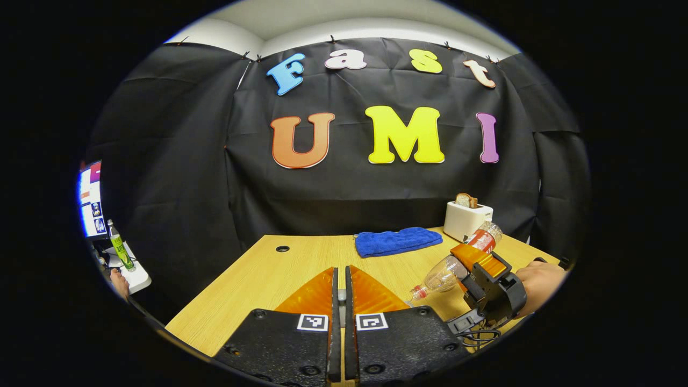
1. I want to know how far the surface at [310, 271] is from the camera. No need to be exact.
0.45 m
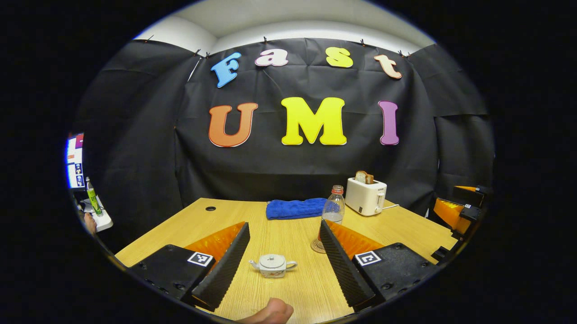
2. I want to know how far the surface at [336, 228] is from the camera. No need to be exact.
0.12 m
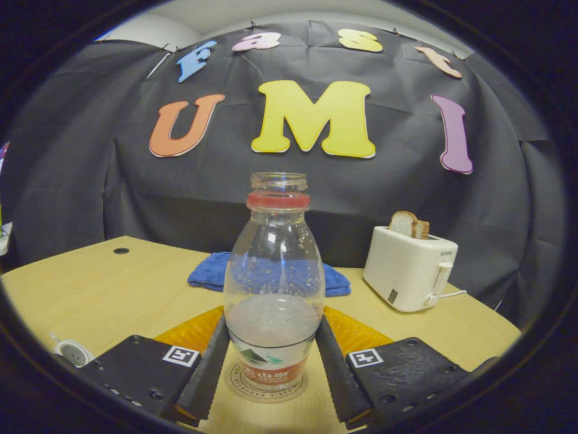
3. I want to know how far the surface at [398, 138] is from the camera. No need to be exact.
0.45 m
